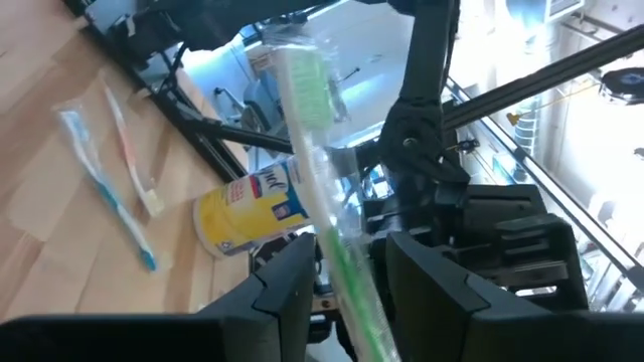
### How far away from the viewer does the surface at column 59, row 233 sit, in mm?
Maybe 278 mm.

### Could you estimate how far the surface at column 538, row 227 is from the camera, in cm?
I'd say 17.0 cm.

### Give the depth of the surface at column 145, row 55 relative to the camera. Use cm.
Close to 45.9 cm.

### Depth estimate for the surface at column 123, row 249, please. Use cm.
33.6 cm, roughly.

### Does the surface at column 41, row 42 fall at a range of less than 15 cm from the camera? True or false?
False

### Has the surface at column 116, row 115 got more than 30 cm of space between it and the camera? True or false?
True

